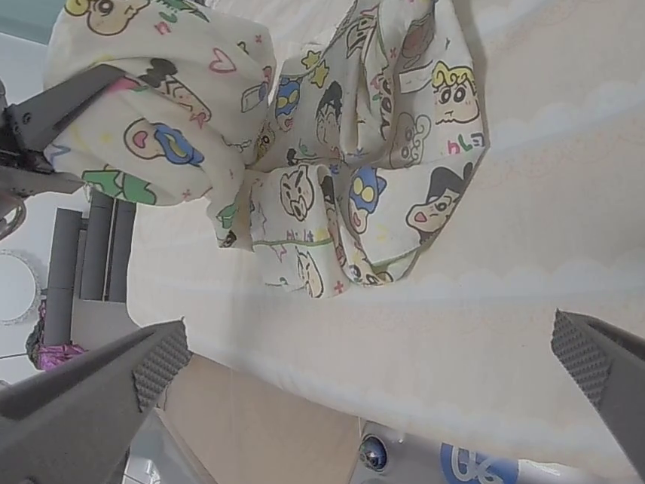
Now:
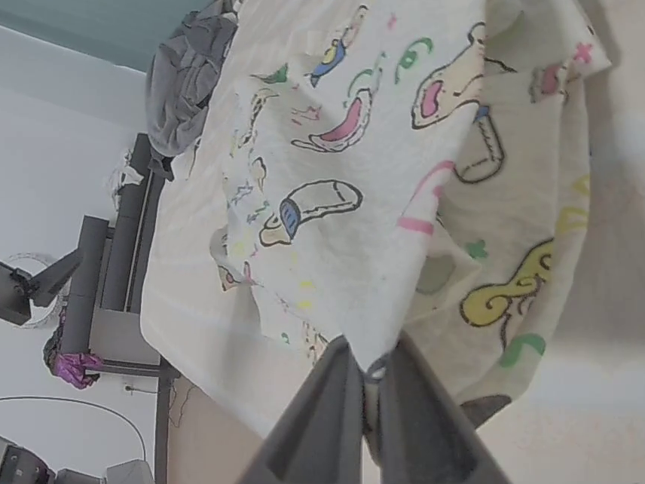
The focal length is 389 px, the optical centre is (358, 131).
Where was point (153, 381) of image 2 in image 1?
hidden
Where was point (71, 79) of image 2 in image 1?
[38, 72]
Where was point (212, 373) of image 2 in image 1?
[214, 334]
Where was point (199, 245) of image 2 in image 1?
[192, 223]
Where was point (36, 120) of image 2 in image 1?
hidden
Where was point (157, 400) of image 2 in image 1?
hidden
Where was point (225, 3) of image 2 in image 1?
out of view
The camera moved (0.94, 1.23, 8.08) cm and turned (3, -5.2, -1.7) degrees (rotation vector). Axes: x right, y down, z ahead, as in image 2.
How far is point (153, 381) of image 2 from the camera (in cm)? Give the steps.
Match in image 1: hidden, so can't triangulate
Depth ≈ 223.6 cm
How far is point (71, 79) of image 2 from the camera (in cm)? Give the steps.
Match in image 1: (38, 72)
Lens distortion: too large to triangulate
Depth ≈ 229.2 cm
